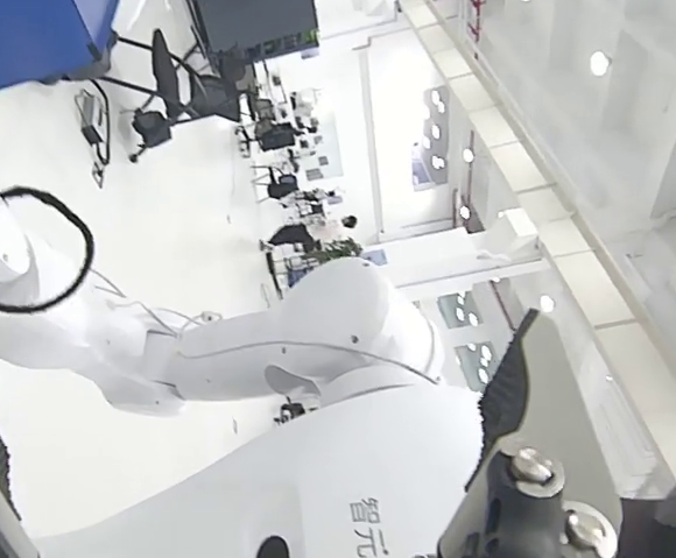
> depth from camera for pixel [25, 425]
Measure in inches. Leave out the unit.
74.2
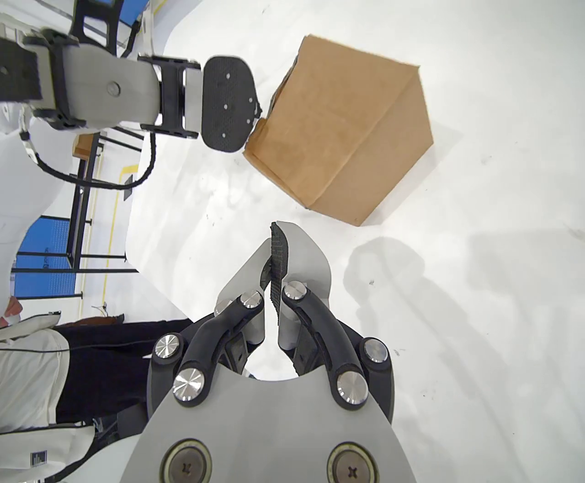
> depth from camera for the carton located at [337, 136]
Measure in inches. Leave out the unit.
4.7
